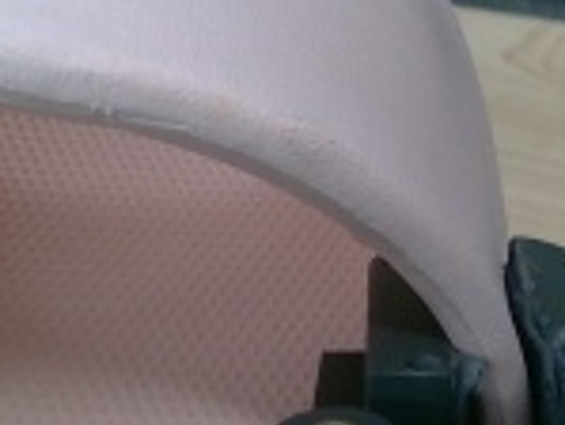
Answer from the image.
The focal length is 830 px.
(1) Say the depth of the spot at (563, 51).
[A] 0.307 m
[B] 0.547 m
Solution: A
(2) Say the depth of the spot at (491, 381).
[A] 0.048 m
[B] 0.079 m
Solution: B
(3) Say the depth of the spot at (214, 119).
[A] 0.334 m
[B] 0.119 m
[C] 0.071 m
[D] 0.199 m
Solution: C
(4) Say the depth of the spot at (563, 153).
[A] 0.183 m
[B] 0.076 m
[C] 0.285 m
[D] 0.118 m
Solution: C
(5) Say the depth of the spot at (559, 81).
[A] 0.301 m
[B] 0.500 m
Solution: A
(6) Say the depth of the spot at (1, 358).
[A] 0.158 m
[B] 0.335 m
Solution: A
